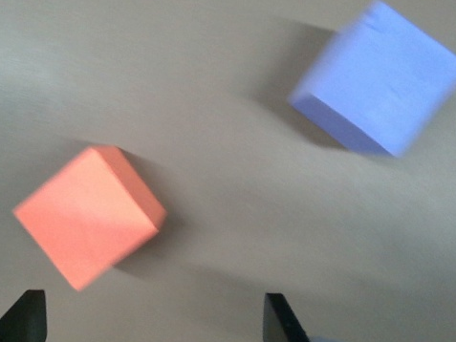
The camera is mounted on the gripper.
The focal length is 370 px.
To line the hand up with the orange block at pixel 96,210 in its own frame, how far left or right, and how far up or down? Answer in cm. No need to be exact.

4 cm to the left, 4 cm up

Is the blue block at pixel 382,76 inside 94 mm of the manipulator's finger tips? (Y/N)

N

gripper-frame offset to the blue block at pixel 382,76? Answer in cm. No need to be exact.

12 cm to the right, 11 cm up, 4 cm forward

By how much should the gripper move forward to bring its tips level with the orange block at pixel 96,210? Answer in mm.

about 49 mm

